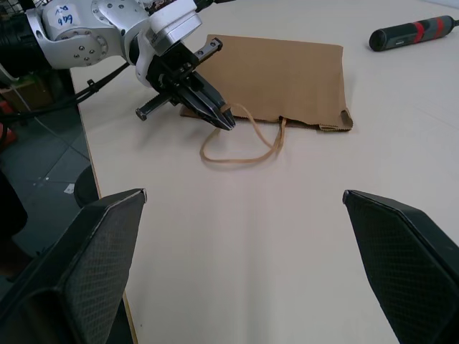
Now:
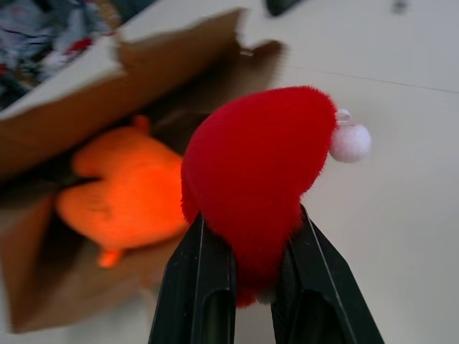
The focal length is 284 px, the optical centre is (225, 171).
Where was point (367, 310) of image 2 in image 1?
on the gripper
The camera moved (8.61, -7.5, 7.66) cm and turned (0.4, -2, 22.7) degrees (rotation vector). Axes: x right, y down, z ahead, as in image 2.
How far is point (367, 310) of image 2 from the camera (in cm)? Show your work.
Match in image 1: it moves with the camera, so can't triangulate
Estimated depth ≈ 5.7 cm
